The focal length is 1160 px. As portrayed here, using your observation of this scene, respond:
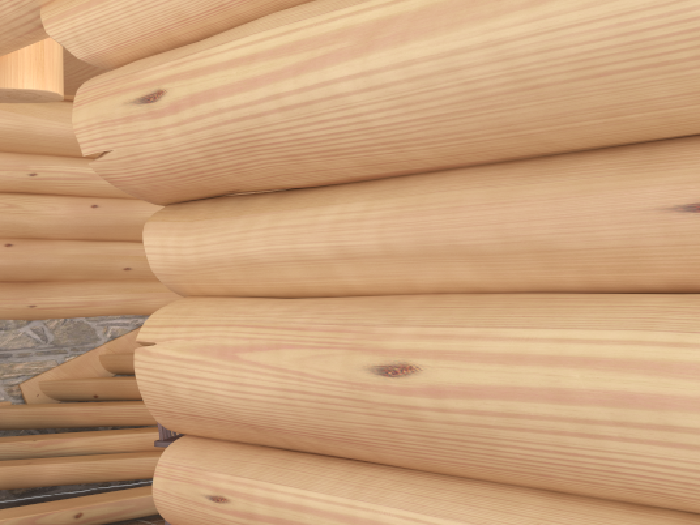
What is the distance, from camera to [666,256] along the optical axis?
7.58 feet

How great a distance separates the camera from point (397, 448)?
9.44ft

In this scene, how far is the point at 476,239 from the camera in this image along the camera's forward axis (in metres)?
2.73

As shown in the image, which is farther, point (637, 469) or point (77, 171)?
point (77, 171)

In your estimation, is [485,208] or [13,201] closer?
[485,208]

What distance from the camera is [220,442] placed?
3726 millimetres

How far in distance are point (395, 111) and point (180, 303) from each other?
4.47ft

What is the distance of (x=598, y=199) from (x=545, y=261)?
231 millimetres

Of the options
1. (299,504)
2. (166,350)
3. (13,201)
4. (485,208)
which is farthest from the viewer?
(13,201)

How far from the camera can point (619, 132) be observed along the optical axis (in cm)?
239

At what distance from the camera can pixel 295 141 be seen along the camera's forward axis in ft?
10.4

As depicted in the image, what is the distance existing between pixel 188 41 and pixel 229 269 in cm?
83

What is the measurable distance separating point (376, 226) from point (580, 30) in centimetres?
93

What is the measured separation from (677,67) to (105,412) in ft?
25.0

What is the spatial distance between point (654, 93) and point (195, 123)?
1663 millimetres

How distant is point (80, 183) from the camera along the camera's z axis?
974 centimetres

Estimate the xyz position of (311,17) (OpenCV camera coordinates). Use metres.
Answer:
(-0.10, -0.65, 3.13)

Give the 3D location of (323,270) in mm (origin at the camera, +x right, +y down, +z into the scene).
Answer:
(-73, 24, 3278)

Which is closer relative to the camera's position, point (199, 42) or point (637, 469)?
point (637, 469)

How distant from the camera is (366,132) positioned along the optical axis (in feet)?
9.61

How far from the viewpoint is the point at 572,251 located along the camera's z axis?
8.21 feet

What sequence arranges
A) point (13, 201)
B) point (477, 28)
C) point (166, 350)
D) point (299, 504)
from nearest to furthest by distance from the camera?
point (477, 28), point (299, 504), point (166, 350), point (13, 201)

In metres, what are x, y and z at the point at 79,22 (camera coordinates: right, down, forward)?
(-0.98, -0.87, 4.35)
